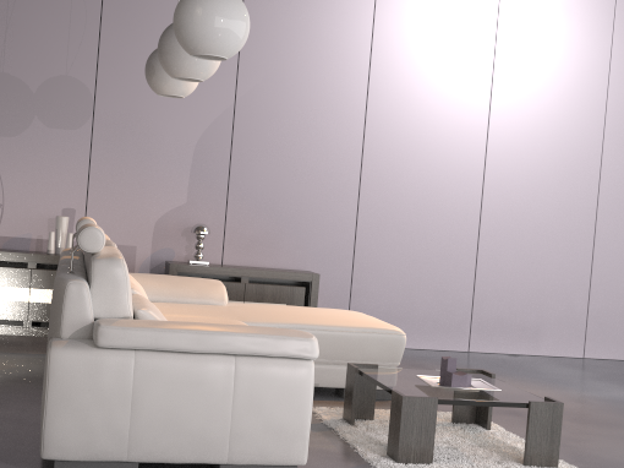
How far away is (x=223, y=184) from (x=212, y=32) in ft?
12.5

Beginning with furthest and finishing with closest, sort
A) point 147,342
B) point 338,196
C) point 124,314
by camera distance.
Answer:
point 338,196
point 124,314
point 147,342

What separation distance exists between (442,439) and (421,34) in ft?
14.0

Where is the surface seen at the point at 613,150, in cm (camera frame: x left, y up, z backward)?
(-245, 68, -871)

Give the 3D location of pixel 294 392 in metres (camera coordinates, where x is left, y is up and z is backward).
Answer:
(0.06, -0.57, -3.87)

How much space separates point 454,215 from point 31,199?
3166mm

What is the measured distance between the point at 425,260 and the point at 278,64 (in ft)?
6.14

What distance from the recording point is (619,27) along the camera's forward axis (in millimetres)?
8678

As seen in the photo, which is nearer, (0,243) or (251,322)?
(251,322)

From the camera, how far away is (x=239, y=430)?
3831mm

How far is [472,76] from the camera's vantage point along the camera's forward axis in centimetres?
843

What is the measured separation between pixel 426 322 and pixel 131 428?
490 cm

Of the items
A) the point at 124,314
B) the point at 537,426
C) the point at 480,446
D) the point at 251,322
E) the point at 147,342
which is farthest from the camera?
the point at 251,322

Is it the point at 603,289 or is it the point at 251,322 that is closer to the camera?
the point at 251,322

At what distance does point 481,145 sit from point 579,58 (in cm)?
109

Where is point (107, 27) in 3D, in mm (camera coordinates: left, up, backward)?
(1456, 1468, -7834)

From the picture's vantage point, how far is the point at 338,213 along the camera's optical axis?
824 centimetres

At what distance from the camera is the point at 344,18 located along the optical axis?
323 inches

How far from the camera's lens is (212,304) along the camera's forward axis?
624 cm

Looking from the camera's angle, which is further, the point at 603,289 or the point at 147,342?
the point at 603,289

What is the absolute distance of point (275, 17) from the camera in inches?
318

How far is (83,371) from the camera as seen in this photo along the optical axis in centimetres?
372

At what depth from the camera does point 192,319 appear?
542cm
